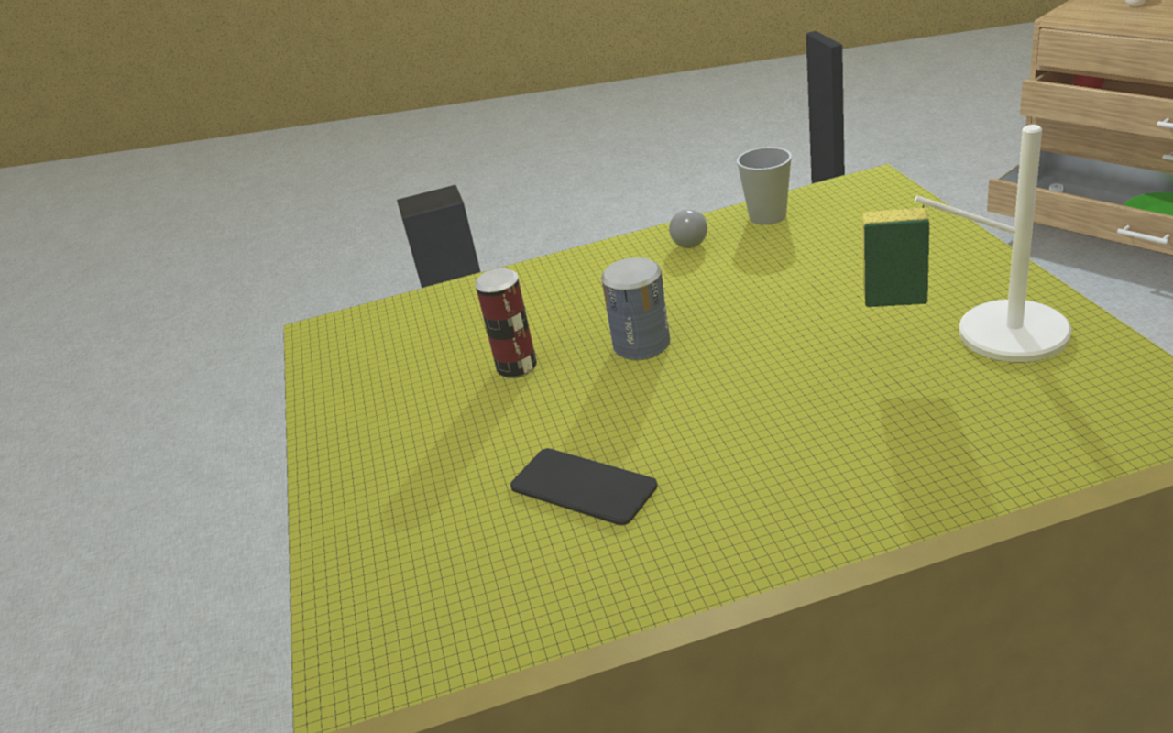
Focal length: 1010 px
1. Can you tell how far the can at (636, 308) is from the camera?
Approximately 122.4 cm.
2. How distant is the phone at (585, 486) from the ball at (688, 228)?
Approximately 52.4 cm.
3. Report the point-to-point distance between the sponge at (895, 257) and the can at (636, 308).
Approximately 30.4 cm.
